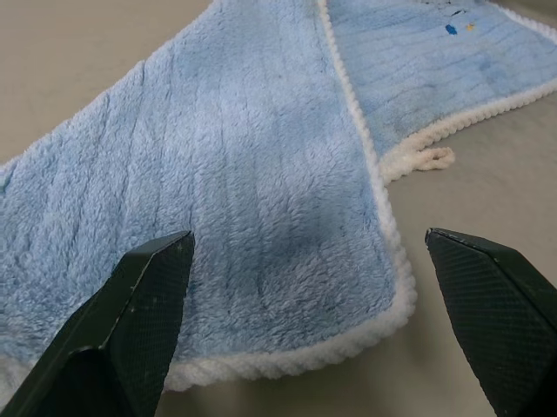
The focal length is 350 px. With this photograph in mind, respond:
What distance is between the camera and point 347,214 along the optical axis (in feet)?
0.414

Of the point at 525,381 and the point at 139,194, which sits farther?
the point at 139,194

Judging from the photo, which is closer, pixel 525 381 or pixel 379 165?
pixel 525 381

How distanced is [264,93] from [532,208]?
140 mm

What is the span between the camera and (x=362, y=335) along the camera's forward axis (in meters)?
0.104

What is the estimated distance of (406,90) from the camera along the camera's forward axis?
17.7 centimetres

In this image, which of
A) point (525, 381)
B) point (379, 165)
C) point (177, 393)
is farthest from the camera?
point (379, 165)

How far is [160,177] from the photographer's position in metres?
0.121

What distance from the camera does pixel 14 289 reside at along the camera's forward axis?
3.71 inches

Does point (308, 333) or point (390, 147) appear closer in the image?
point (308, 333)

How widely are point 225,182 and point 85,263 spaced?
5.1 centimetres

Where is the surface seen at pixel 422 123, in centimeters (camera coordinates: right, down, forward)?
(7.1, -4.3, 16.9)

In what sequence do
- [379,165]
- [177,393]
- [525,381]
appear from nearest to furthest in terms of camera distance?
[525,381]
[177,393]
[379,165]

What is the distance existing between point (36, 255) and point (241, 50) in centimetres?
12.3

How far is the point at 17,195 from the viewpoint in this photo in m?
0.109

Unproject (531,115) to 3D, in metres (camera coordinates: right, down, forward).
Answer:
(0.146, -0.055, 0.196)

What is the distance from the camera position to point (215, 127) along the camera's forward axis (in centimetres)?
13.7

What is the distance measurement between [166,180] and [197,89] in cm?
5.0

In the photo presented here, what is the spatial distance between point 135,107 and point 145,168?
33 millimetres

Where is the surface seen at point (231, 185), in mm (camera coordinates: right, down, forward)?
(-17, -9, 123)

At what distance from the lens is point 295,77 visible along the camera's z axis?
16.1cm

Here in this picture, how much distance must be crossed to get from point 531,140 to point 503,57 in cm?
6.1

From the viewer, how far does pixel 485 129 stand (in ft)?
0.604
